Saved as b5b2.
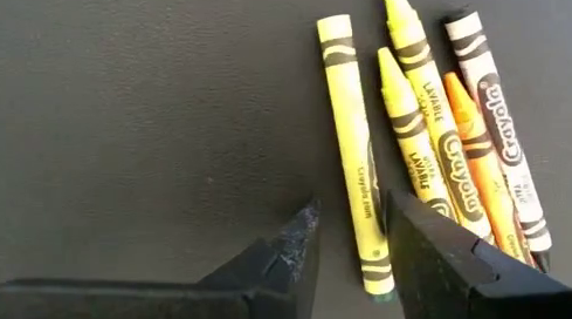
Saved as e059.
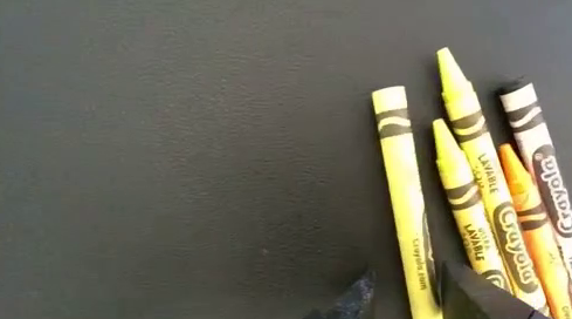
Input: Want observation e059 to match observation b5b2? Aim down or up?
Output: Down
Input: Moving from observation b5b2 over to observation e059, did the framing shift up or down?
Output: Up
